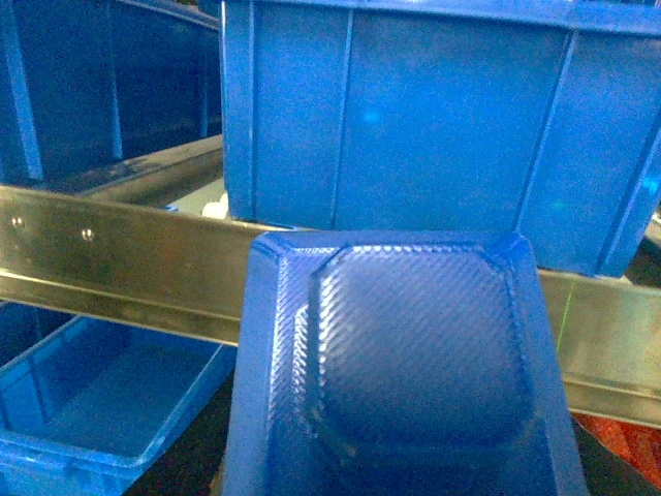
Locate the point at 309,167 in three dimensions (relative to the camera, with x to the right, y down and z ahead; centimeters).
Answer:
(-2.3, -6.7, 30.8)

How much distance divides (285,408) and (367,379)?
13 millimetres

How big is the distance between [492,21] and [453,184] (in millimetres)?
102

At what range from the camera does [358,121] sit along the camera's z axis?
291mm

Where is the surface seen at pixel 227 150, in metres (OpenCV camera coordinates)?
(-0.085, -0.081, 0.313)

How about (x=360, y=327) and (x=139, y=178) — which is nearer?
(x=360, y=327)

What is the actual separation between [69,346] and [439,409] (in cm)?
89.7

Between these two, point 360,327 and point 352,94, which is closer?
point 360,327

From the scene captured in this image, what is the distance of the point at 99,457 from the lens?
1.805 ft

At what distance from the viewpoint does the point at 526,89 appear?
265 millimetres

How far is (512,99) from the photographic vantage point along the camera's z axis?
0.881 ft

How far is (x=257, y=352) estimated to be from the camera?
0.065 m

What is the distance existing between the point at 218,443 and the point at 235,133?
0.896 feet

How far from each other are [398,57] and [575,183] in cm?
14.7

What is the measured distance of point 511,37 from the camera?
0.251m

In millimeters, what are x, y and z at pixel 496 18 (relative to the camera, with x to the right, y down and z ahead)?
(91, -142, 244)

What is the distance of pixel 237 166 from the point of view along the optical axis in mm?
317

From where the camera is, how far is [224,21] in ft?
0.910

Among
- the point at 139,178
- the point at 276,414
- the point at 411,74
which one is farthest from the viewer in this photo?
the point at 139,178

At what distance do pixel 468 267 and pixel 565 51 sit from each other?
0.255 m

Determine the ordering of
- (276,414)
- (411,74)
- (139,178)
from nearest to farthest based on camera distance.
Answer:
1. (276,414)
2. (411,74)
3. (139,178)

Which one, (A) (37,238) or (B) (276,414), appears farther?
(A) (37,238)

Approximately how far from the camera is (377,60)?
0.884 feet
